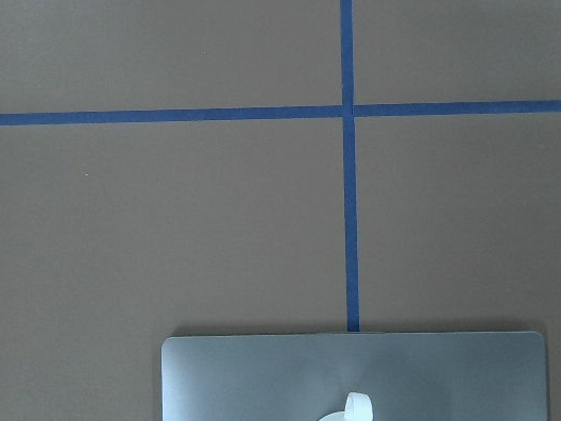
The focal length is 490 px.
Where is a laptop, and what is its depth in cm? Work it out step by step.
Position in the image: (245, 387)
Endpoints: (160, 391), (547, 391)
Size in the image = 547 - 160 = 387 px
Actual size ≈ 31.0 cm
Distance = focal length × actual size / size in the image = 490 × 31.0 / 387 = 39.3 cm
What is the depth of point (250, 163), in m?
0.417
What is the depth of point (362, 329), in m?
0.408
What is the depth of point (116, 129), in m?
0.423
